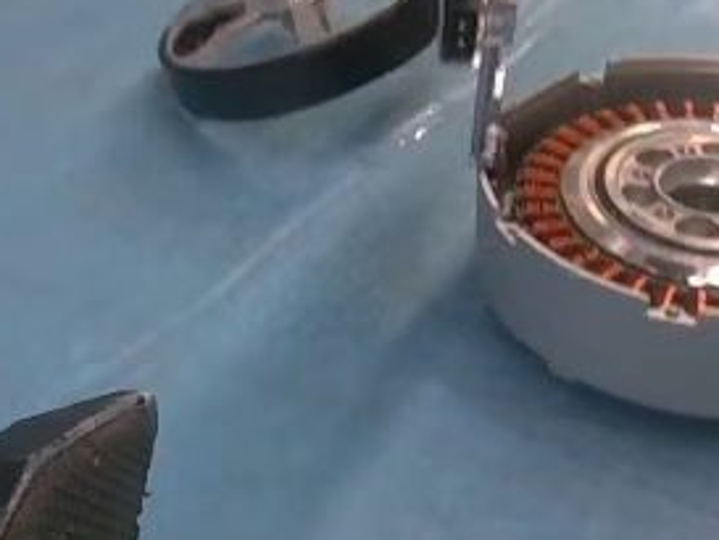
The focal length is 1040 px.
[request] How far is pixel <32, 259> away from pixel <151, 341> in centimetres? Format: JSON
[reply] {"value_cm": 4.5}
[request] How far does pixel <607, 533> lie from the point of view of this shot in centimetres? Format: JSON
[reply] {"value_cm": 17.4}
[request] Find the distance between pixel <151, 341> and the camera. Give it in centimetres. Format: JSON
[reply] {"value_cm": 22.3}
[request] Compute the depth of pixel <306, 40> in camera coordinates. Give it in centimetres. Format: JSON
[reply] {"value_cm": 27.2}
